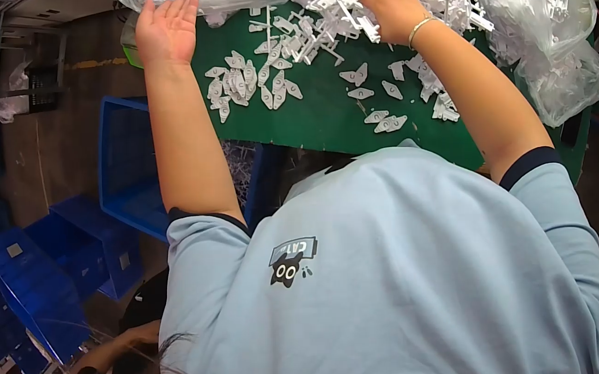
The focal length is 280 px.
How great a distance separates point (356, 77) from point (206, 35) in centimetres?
36.6

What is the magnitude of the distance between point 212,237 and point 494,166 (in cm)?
34.4

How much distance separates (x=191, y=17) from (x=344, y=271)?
0.381 meters

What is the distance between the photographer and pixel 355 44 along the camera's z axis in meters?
0.530

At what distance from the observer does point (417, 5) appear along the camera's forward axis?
13.03 inches

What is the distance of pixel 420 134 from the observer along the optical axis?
57.5 centimetres

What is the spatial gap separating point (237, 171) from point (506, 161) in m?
1.069

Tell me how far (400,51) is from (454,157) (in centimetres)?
26.9

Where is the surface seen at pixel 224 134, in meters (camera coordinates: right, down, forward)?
(-0.176, -0.120, 0.642)

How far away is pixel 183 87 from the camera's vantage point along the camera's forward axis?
12.59 inches

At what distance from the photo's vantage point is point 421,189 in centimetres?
24.6

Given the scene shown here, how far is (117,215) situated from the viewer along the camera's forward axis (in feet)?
3.666

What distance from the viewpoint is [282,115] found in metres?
0.606

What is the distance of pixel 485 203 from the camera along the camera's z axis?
0.208 m

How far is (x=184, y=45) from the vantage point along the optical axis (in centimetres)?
31.6

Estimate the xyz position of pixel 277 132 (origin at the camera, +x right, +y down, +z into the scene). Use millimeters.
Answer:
(-50, -119, 618)

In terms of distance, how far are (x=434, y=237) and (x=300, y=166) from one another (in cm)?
118.5

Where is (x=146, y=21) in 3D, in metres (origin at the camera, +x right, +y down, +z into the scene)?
(-0.201, -0.204, 0.278)
